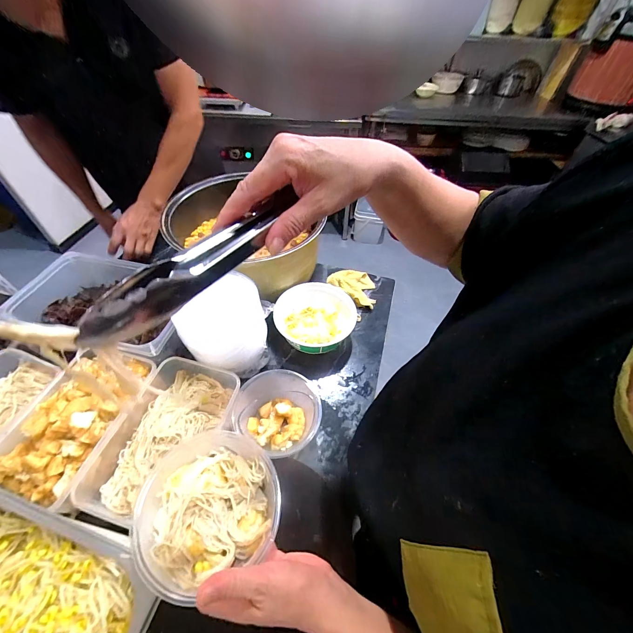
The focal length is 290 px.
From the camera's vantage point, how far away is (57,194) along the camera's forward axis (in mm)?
1742

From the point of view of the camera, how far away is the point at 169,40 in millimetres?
584

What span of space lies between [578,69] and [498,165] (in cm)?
54.2

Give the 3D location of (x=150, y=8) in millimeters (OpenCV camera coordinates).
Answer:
(-302, -560, 532)

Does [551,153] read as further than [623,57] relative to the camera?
Yes

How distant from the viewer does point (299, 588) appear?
25.7cm

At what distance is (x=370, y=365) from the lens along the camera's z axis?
606 millimetres

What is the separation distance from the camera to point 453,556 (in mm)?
196

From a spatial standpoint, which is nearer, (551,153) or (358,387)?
(358,387)

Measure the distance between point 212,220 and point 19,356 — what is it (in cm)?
49.1

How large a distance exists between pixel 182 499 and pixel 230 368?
234 mm

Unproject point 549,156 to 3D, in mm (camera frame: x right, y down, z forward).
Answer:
(1567, -1073, 1968)

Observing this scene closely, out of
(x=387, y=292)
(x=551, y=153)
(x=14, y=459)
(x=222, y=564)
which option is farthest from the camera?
(x=551, y=153)

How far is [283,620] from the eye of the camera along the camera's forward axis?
25.0cm

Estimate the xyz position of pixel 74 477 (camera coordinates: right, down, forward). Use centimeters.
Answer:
(-33.5, 22.3, 40.6)

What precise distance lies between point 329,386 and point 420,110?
5.809ft

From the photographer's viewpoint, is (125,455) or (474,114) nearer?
(125,455)

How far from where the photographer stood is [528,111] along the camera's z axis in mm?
1731

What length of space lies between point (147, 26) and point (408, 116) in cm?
146.6

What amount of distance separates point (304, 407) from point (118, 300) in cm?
41.0

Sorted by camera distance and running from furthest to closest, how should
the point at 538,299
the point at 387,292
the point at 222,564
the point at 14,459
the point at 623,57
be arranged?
the point at 623,57 > the point at 387,292 > the point at 14,459 > the point at 538,299 > the point at 222,564

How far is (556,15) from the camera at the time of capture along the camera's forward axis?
55.40 inches

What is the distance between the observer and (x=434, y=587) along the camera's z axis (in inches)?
7.92
